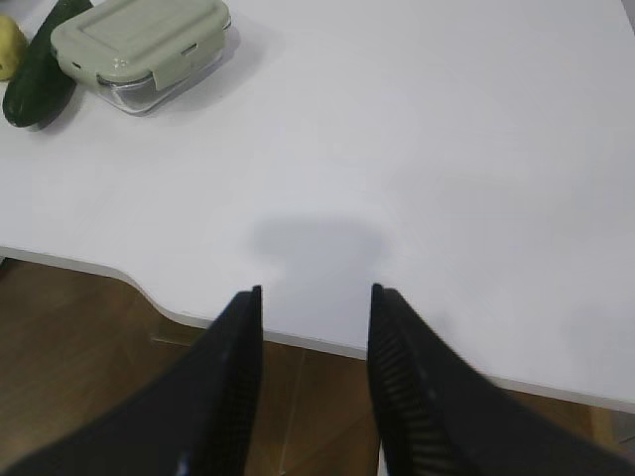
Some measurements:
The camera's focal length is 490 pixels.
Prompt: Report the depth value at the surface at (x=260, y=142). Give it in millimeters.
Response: 424

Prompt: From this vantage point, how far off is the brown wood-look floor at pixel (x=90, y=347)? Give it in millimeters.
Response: 1177

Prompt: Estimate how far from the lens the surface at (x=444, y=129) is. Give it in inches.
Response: 17.7

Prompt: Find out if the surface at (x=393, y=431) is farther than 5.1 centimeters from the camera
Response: Yes

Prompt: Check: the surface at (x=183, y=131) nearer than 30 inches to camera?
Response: Yes

